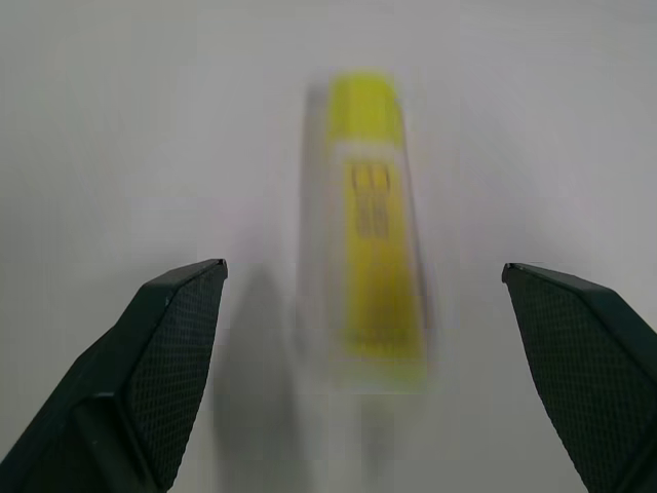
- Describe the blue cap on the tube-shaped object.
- The cap is yellow, not blue.
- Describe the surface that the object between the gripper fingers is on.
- A plain, pale grey or white surface.
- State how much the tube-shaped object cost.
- Can't tell its price from the photo.
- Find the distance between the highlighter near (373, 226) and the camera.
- Roughly 12.7 cm from the viewpoint.
